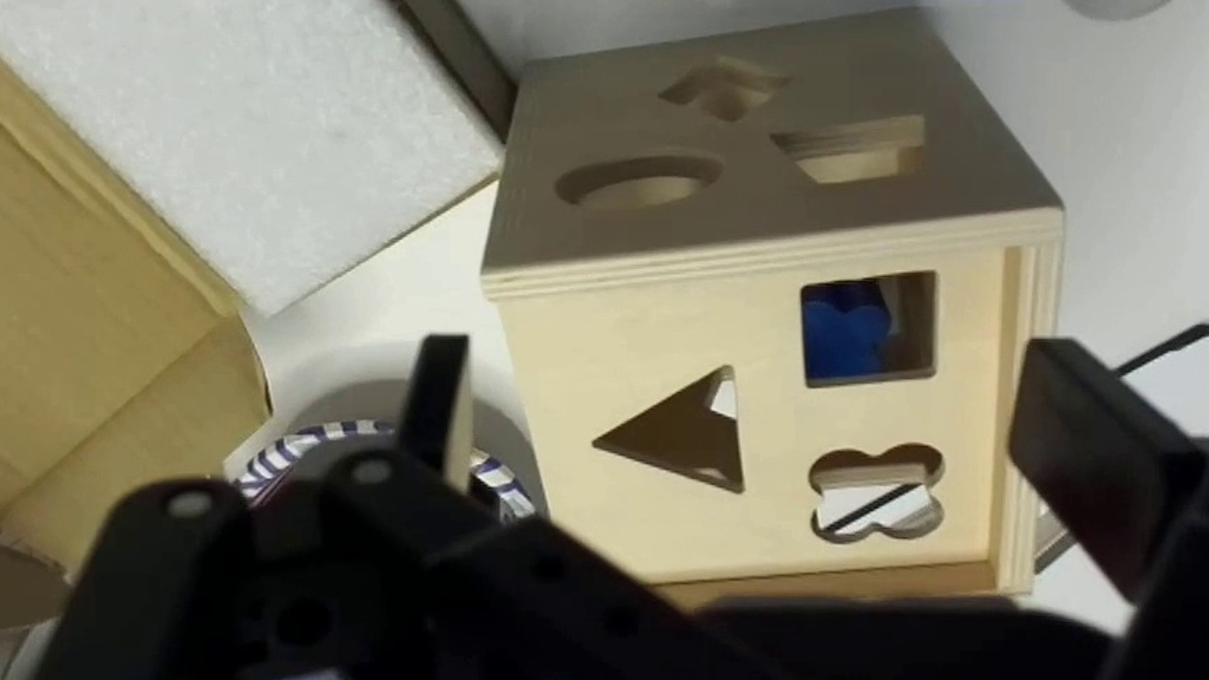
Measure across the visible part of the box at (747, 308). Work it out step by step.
Actual size: about 13.9 cm
Edge pixels: (501, 318), (1054, 297)
Apparent size = sqrt((1054 - 501)^2 + (318 - 297)^2) = 553 px
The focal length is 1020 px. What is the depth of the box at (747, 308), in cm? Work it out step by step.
Distance = focal length * actual size / apparent size = 1020 * 13.9 / 553 = 25.6 cm
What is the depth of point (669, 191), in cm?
29.3
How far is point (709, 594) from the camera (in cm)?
31.8
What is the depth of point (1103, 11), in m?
0.174
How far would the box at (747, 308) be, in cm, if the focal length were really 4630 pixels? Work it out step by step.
Distance = focal length * actual size / apparent size = 4630 * 13.9 / 553 = 116.4 cm
